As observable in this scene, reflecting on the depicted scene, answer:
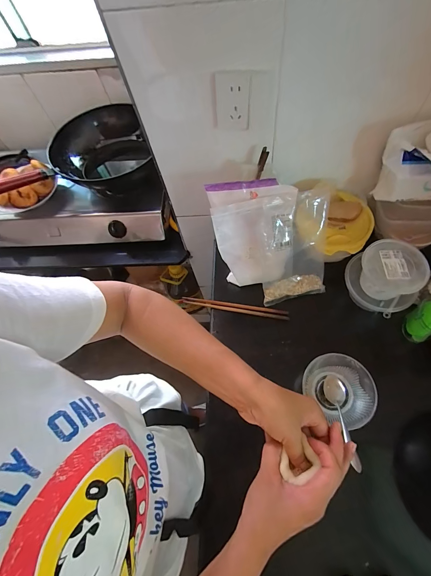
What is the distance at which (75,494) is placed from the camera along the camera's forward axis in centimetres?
19.5

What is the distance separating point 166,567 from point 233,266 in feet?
1.547

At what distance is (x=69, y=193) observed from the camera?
2.794 ft

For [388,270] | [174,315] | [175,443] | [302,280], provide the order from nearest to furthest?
[174,315] < [175,443] < [388,270] < [302,280]

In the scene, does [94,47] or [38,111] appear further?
[38,111]

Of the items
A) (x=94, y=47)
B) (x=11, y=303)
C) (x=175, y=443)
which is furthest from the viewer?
(x=94, y=47)

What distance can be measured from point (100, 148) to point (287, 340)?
84.2 centimetres

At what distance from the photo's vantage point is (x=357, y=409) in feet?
1.465

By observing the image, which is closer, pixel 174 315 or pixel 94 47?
pixel 174 315

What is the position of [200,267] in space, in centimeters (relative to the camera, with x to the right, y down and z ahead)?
(-4.5, -6.7, 92.1)

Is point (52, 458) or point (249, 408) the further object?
point (249, 408)

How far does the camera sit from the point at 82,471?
203mm

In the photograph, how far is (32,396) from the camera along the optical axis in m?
0.196

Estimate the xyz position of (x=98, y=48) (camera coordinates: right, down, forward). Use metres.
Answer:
(-0.351, -0.724, 0.851)

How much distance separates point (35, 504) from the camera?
0.574 feet

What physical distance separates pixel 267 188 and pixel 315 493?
0.442 metres

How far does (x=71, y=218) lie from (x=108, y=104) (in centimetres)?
40.7

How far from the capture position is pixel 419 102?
1.457 feet

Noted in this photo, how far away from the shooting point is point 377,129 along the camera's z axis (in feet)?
1.612

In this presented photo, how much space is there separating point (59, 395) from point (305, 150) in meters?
0.684

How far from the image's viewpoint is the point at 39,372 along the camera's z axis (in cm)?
20.7

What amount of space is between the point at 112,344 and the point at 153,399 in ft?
3.301

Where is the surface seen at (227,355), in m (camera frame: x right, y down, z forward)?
(0.015, 0.078, 0.307)
